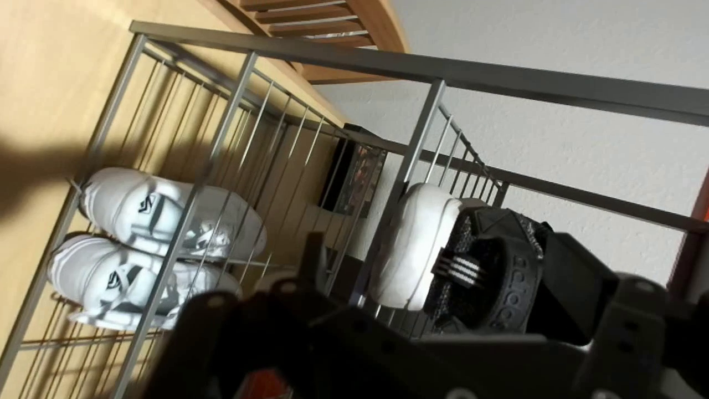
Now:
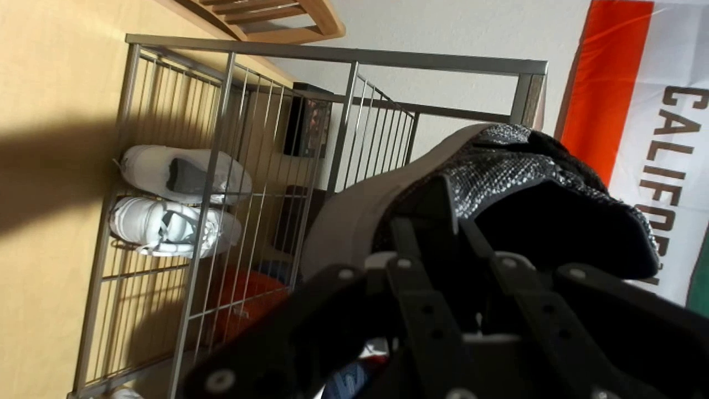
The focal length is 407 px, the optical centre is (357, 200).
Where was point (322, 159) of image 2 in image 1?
[363, 219]
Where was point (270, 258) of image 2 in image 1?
hidden
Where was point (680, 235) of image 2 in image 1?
out of view
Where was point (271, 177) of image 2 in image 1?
[301, 234]
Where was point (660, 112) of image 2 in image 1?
out of view
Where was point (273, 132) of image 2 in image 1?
[314, 179]
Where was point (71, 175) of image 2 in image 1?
[6, 193]
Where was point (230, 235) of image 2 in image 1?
hidden
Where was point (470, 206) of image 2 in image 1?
moved
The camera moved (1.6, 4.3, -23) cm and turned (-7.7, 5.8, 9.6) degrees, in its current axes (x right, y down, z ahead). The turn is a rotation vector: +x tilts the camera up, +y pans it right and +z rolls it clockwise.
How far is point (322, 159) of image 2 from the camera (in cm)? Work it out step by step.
In image 1: (363, 219)
Lens distortion: small
Without the rotation = (363, 219) rotated by (7.7, -5.8, -9.6) degrees = (320, 167)
Parallax in y = 167 - 159 = 8 px, too small to triangulate
Estimated depth: about 125.6 cm
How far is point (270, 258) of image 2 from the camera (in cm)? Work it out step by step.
In image 1: hidden, so can't triangulate
Estimated depth: about 116.8 cm
